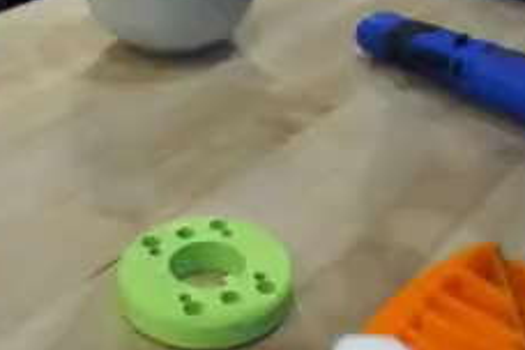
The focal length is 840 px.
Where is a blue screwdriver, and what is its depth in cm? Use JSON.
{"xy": [510, 81], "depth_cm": 58.9}
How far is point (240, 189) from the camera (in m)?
0.520
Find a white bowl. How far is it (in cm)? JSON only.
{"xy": [171, 17], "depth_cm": 61.7}
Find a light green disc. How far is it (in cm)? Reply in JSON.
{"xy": [206, 265], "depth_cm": 44.5}
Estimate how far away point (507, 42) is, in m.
0.728
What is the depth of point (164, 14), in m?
0.614
